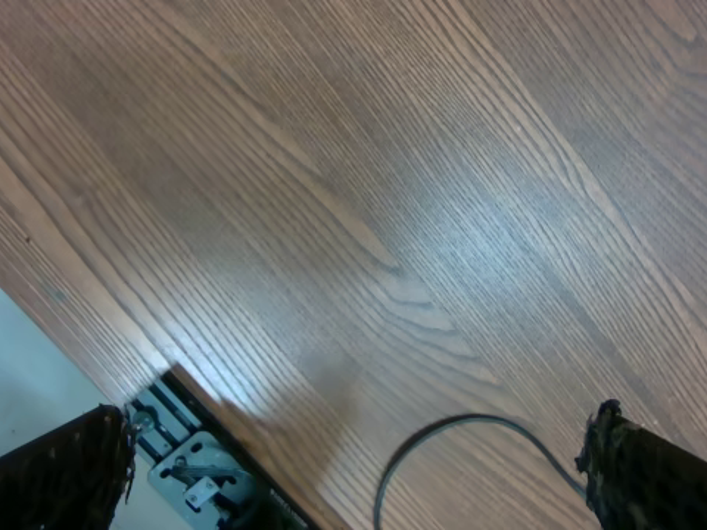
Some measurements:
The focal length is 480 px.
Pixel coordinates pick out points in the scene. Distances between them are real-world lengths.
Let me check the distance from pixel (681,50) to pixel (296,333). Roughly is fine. Approximately 15 inches
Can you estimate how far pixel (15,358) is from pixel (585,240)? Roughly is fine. Approximately 19 inches
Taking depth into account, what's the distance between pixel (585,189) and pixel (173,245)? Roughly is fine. Approximately 13 inches
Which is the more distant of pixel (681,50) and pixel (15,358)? Pixel (15,358)
